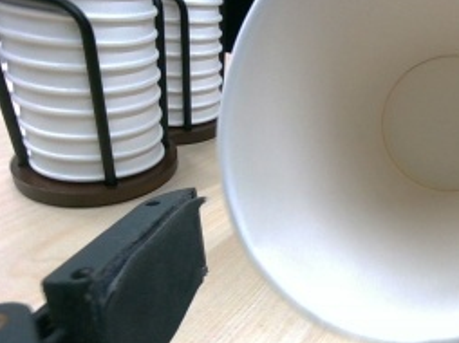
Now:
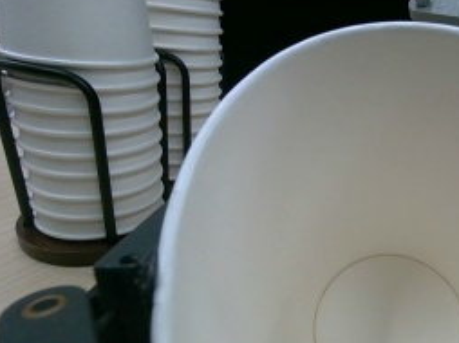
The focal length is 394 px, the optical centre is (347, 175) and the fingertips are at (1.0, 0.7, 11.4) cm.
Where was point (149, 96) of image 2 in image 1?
[146, 30]
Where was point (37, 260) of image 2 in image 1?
[34, 201]
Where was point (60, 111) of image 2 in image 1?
[51, 40]
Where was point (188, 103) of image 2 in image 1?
[187, 43]
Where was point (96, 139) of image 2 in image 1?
[91, 74]
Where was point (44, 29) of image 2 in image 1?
out of view
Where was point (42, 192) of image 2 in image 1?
[36, 129]
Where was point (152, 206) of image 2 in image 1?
[153, 149]
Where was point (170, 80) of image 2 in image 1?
[168, 17]
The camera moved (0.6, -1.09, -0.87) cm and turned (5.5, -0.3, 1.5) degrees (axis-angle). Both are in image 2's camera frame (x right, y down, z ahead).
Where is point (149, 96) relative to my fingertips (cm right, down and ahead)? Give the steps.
In image 1: (146, 30)
Lens distortion: small
Without the rotation = (146, 30) rotated by (-5.5, 0.3, -1.5) degrees = (151, 77)
Disparity in y = 77 - 96 = -19 px
Pixels from centre = 77 - 175 = -98 px
Depth = (focal length * move down - pixels from centre * move ahead) / disparity = (394 * (-1.09) - (-98) * (-0.87)) / (-19) = (-429.46 - 85.26) / (-19) = -514.72 / (-19) = 27.1 cm
Right of the camera = (x - centre x) * depth / focal length = (149 - 347) * 27.1 / 394 = -13.6 cm
Down from the camera = (y - centre y) * depth / focal length = (96 - 175) * 27.1 / 394 = -5.4 cm
From the fingertips = (right, down, depth) - fingertips = (-13.6, -5.4, 27.1) - (1.0, 0.7, 11.4) = (-14.6, -6.1, 15.7) cm
Between the fingers? no
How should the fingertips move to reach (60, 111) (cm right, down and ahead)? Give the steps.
In image 1: (51, 40)
Lens distortion: small
Without the rotation = (51, 40) rotated by (-5.5, 0.3, -1.5) degrees = (59, 89)
Disparity in y = 89 - 111 = -22 px
Pixels from centre = 89 - 175 = -86 px
Depth = (focal length * move down - pixels from centre * move ahead) / disparity = (394 * (-1.09) - (-86) * (-0.87)) / (-22) = (-429.46 - 74.82) / (-22) = -504.28 / (-22) = 22.9 cm
Right of the camera ~ -16.9 cm
Down from the camera ~ -3.8 cm
From the fingertips = (right, down, depth) - fingertips = (-16.9, -3.8, 22.9) - (1.0, 0.7, 11.4) = (-17.9, -4.5, 11.5) cm
Between the fingers? no
